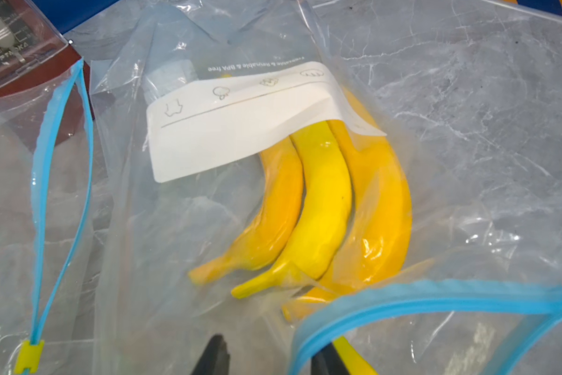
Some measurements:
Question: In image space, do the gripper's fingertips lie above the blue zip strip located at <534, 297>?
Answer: No.

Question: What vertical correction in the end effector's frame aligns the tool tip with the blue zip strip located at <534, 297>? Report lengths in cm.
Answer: In the gripper frame, the vertical correction needed to align with the blue zip strip located at <534, 297> is 6.6 cm down.

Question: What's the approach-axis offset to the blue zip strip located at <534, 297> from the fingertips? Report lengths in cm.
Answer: Moving straight along its axis, the tool tip reaches the level of the blue zip strip located at <534, 297> after 7.9 cm.

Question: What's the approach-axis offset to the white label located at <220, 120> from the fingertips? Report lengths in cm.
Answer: Moving straight along its axis, the tool tip reaches the level of the white label located at <220, 120> after 12.7 cm.

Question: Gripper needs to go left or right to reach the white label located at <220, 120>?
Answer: To grasp the white label located at <220, 120>, the jaws have to slide left.

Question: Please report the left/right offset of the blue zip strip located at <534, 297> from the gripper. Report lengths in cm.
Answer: Laterally, the blue zip strip located at <534, 297> lies away from the gripper tips by 16.4 cm right.

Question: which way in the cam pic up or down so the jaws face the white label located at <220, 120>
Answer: In the wrist camera frame, the gripper points at the white label located at <220, 120> by going up.

